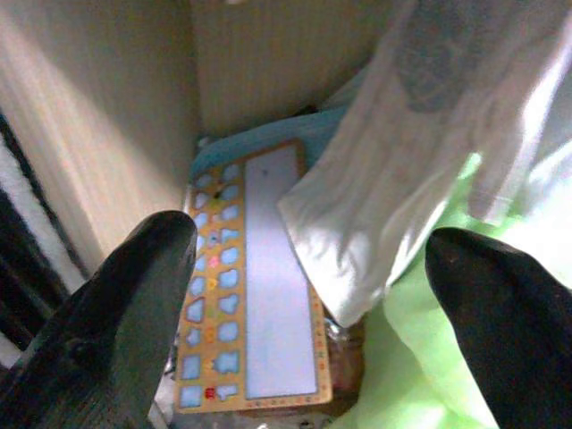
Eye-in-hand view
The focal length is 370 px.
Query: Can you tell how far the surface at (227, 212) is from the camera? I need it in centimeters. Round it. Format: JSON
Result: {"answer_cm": 57}
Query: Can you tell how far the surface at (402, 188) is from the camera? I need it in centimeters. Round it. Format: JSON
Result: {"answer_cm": 39}
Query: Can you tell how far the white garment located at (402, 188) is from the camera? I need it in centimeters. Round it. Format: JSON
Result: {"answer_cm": 39}
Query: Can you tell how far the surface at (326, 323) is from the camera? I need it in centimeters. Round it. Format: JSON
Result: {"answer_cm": 45}
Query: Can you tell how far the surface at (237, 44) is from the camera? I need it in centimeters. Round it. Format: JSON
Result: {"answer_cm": 53}
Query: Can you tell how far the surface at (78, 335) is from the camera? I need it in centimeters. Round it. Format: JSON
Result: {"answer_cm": 6}
